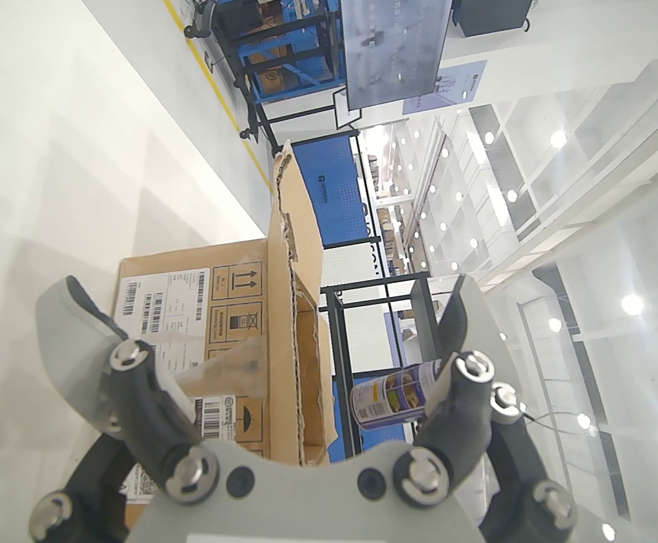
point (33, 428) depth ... 182 mm
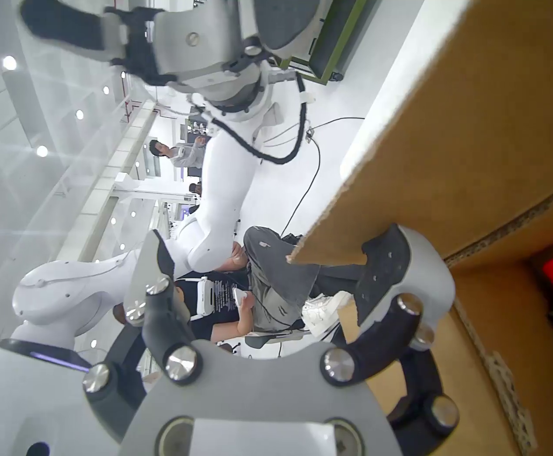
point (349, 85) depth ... 1304 mm
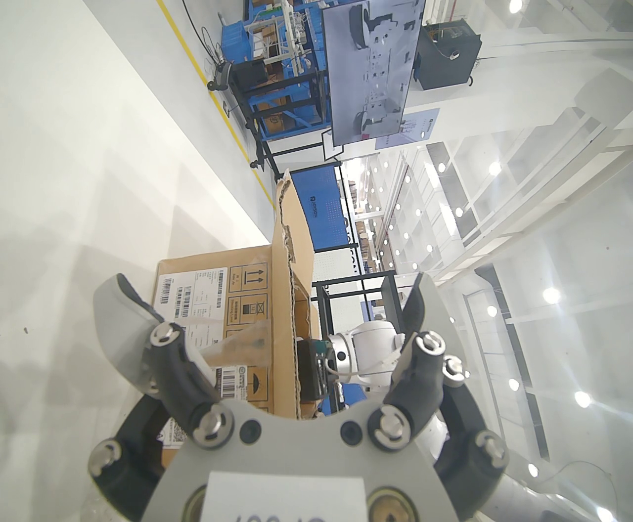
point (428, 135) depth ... 3359 mm
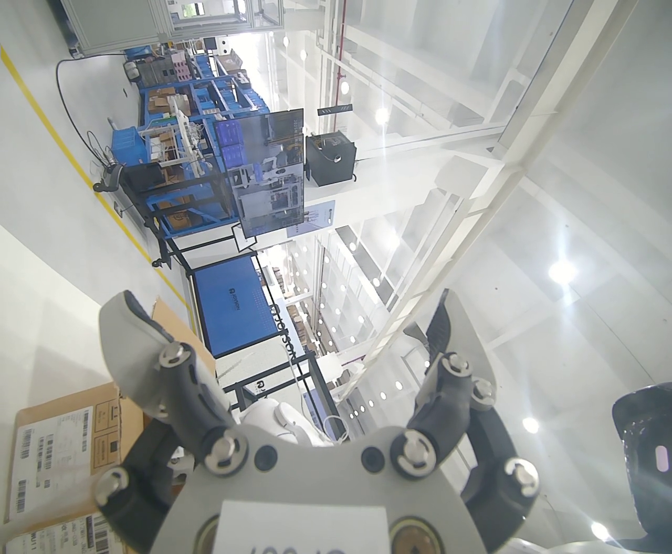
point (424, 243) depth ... 4853 mm
